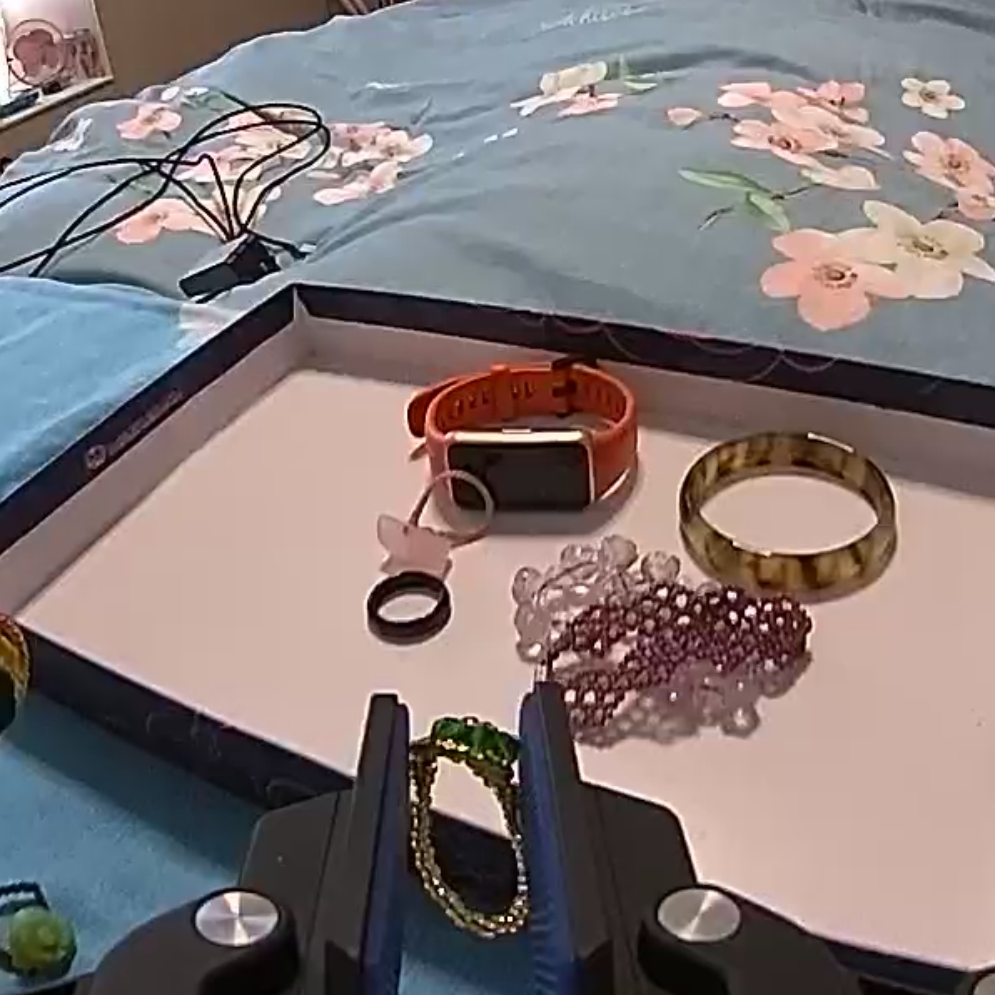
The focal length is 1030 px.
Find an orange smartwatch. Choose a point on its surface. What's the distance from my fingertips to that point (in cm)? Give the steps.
Where the fingertips would meet: at (464, 756), depth ≈ 12.9 cm
Orange smartwatch: at (501, 443), depth ≈ 29.1 cm
Ahead = object depth − fingertip depth = 29.1 − 12.9 = 16.2 cm
Right of the fingertips ≈ 1.2 cm
Down from the fingertips ≈ -4.5 cm
Total distance = √(ahead² + right² + down²) = √(16.2² + 1.2² + (-4.5)²) = 16.9 cm
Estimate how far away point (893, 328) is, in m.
0.477
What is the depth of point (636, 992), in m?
0.075
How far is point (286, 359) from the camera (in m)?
0.392
